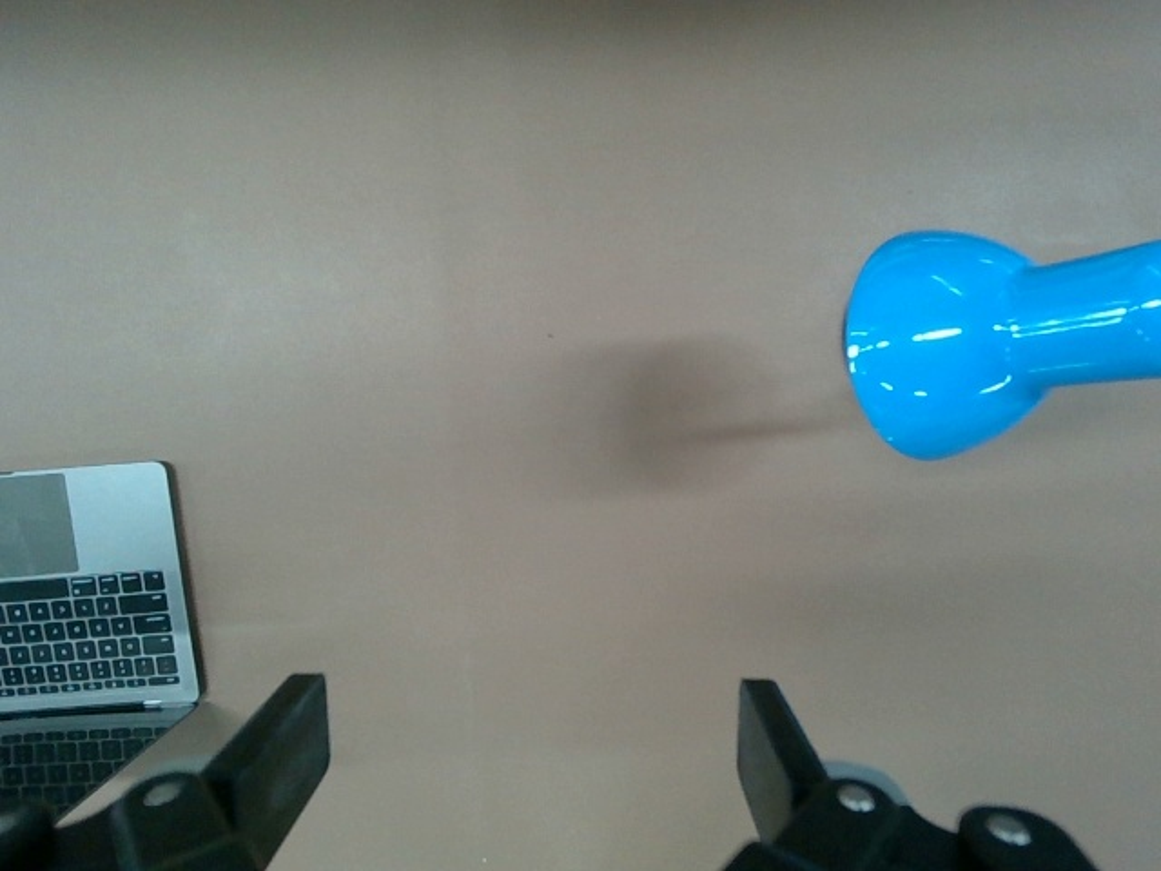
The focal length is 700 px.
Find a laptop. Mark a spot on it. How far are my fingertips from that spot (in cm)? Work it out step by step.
Where the fingertips would meet: pixel (538, 693), depth ≈ 16.4 cm
Laptop: pixel (98, 639), depth ≈ 59.3 cm
Ahead = object depth - fingertip depth = 59.3 - 16.4 = 42.9 cm
Right of the fingertips ≈ -40.4 cm
Down from the fingertips ≈ 11.2 cm
Total distance = √(ahead² + right² + down²) = √(42.9² + (-40.4)² + 11.2²) = 60.0 cm
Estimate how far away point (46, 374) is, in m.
0.577
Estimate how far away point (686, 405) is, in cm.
57.9
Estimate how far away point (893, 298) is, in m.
0.345
